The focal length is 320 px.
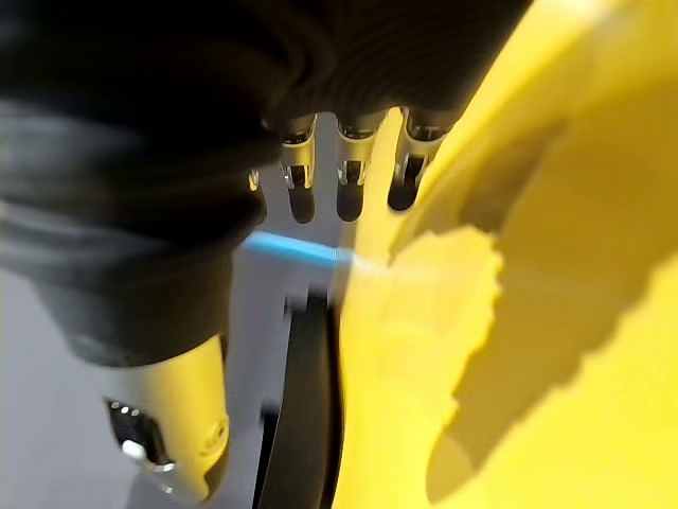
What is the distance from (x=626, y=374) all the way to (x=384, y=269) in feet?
0.476

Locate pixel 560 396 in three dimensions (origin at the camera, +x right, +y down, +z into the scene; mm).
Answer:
(82, 46, 113)

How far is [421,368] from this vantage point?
168 mm

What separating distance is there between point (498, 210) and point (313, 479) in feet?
0.571

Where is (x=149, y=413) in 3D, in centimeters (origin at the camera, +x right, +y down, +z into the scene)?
(-4.3, 3.5, 7.6)

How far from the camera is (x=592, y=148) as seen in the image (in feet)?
0.411

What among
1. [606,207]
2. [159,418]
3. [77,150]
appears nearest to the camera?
[77,150]

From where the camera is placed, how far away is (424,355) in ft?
0.555

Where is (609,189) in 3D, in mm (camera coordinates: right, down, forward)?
(103, -29, 118)

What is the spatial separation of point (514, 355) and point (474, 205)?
78 millimetres

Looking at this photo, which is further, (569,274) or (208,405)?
(569,274)

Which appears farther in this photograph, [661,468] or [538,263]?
[538,263]

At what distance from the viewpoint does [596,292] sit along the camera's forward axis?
11.4 cm

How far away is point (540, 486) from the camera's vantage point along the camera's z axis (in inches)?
4.35

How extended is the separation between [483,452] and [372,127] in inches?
5.19

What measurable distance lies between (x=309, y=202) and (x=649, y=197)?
0.124 meters

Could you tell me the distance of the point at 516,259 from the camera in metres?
0.139

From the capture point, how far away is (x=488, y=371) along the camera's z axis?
136 millimetres

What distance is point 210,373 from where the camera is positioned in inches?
3.07

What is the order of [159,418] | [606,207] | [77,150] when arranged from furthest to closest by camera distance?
[606,207] → [159,418] → [77,150]

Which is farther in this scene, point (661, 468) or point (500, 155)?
point (500, 155)

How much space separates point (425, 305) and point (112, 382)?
0.150 m

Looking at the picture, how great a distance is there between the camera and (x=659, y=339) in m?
0.098
